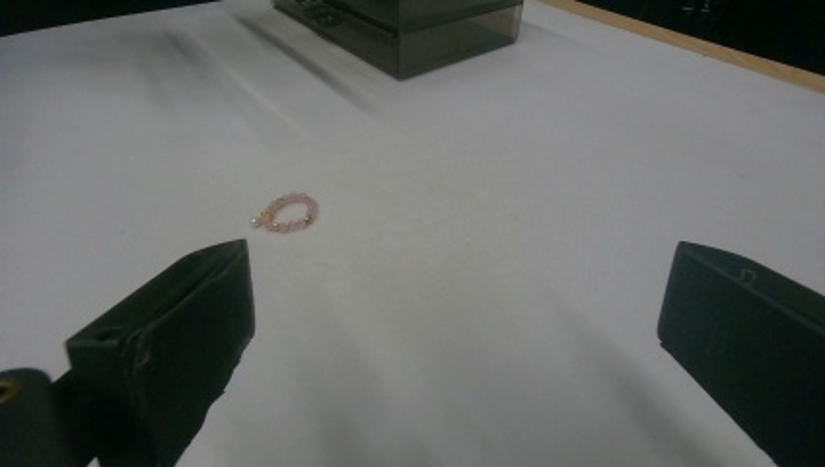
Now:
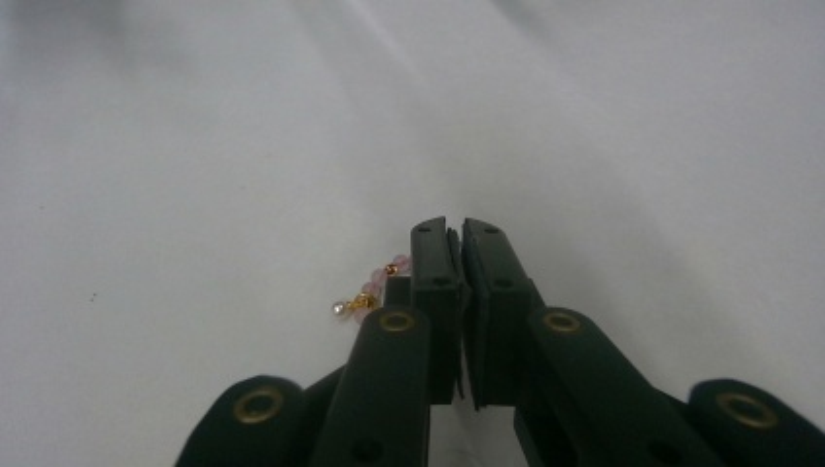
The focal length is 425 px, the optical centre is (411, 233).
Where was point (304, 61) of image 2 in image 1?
[242, 133]
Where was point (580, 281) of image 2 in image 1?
[387, 199]
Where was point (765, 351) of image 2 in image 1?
[478, 212]
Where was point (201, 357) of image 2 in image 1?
[183, 250]
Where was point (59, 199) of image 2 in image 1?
[99, 201]
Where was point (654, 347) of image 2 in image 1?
[423, 218]
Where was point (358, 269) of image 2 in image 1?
[270, 208]
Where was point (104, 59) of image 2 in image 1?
[125, 143]
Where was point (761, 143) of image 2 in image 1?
[483, 140]
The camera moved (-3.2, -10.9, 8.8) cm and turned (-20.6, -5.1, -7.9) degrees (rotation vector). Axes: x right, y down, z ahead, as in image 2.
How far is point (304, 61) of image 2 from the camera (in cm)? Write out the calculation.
Match in image 1: (242, 133)
Lens distortion: small
Corrected for the turn = (242, 133) rotated by (20.6, 5.1, 7.9) degrees = (288, -70)
Shift in y = -70 - 61 = -131 px
Pixels from centre = -70 - 233 = -303 px
Depth = (focal length · move down - pixels from centre · move ahead) / shift = (425 · (-10.9) - (-303) · 8.8) / (-131) = (-4632.5 - (-2666.4)) / (-131) = -1966.1 / (-131) = 15.0 cm
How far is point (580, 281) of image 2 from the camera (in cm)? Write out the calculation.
Match in image 1: (387, 199)
Lens distortion: small
Corrected for the turn = (387, 199) rotated by (20.6, 5.1, 7.9) degrees = (441, 33)
Shift in y = 33 - 281 = -248 px
Pixels from centre = 33 - 233 = -200 px
Depth = (focal length · move down - pixels from centre · move ahead) / shift = (425 · (-10.9) - (-200) · 8.8) / (-248) = (-4632.5 - (-1760)) / (-248) = -2872.5 / (-248) = 11.6 cm
